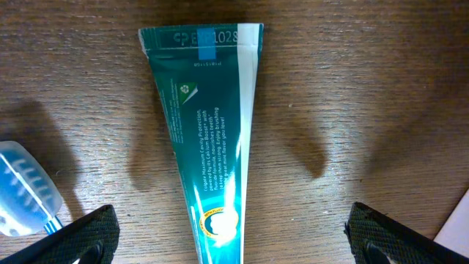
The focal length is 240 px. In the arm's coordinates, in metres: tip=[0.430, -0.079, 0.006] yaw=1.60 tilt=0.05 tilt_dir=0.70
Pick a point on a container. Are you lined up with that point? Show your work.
Container: pixel (457, 227)
Going straight down, the gripper lands at: (233, 216)
Gap right in the picture ≈ 0.112 m
Gap up in the picture ≈ -0.022 m
Picture right, in the arm's axes = (cos(yaw), sin(yaw)) = (cos(1.60), sin(1.60)) = (-0.029, 1.000)
Picture up, in the arm's axes = (-sin(yaw), cos(yaw)) = (-1.000, -0.029)
Move = gap right × picture right + gap up × picture up = 0.112 × (-0.029, 1.000) + (-0.022) × (-1.000, -0.029) = (0.019, 0.113) m
Target = tip + move = (0.430, -0.079) + (0.019, 0.113) = (0.449, 0.034) m
Length of the move = √(0.019² + 0.113²) = 0.115 m
Lined up (within 0.02 m)? 0.115 ≥ 0.02, so no
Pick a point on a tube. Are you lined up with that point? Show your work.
Tube: pixel (209, 132)
Going straight down, the gripper lands at: (233, 216)
Gap right in the picture ≈ -0.008 m
Gap up in the picture ≈ 0.038 m
Picture right, in the arm's axes = (cos(yaw), sin(yaw)) = (cos(1.60), sin(1.60)) = (-0.029, 1.000)
Picture up, in the arm's axes = (-sin(yaw), cos(yaw)) = (-1.000, -0.029)
Move = gap right × picture right + gap up × picture up = -0.008 × (-0.029, 1.000) + 0.038 × (-1.000, -0.029) = (-0.038, -0.009) m
Target = tip + move = (0.430, -0.079) + (-0.038, -0.009) = (0.392, -0.088) m
Length of the move = √((-0.038)² + (-0.009)²) = 0.039 m
Lined up (within 0.02 m)? 0.039 ≥ 0.02, so no
